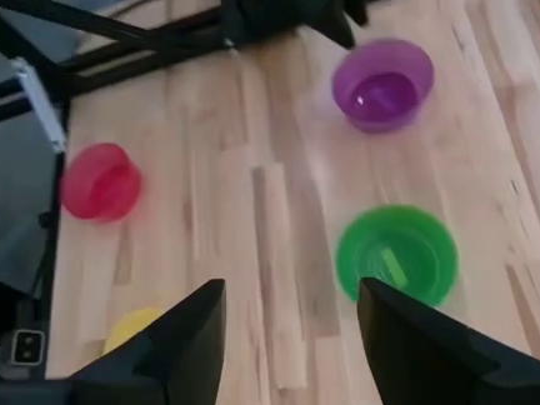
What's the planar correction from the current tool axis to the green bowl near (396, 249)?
It's 14.5cm right and 13.1cm down in the gripper's frame.
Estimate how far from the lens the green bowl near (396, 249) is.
I'd estimate 45.9cm.
